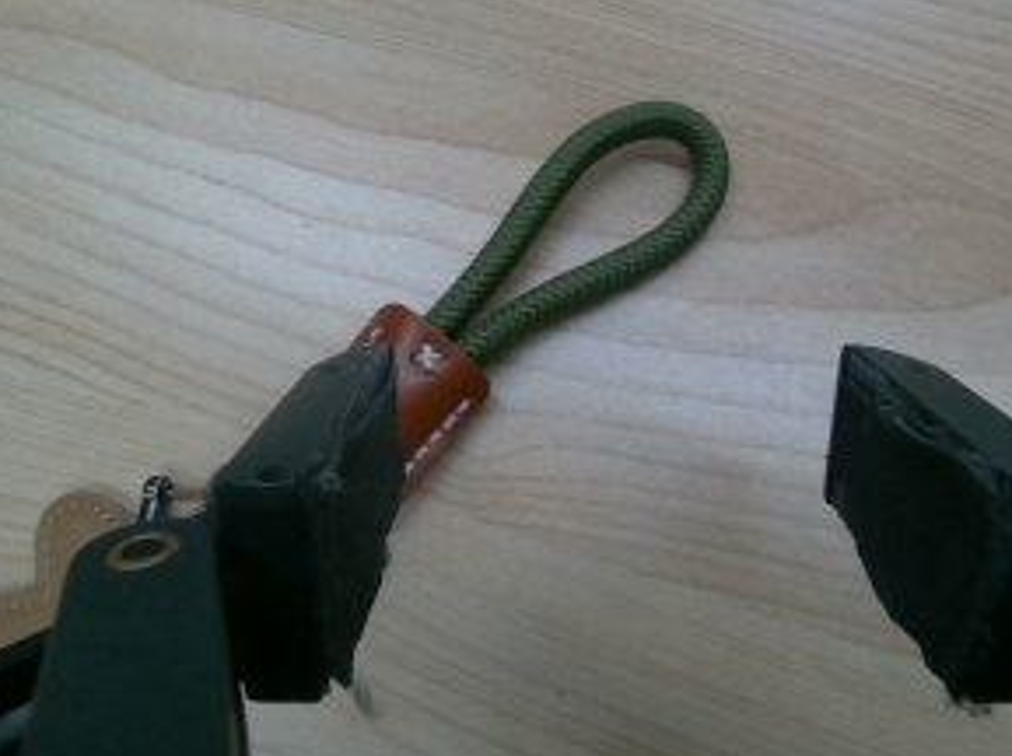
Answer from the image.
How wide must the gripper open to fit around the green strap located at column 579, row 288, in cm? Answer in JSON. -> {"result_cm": 2.6}
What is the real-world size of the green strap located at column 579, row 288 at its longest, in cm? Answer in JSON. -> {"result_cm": 6.3}
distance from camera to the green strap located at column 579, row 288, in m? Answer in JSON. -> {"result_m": 0.141}
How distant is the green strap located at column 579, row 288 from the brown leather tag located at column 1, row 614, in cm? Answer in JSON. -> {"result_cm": 12.1}
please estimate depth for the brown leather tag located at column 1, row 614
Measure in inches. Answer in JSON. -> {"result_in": 5.4}
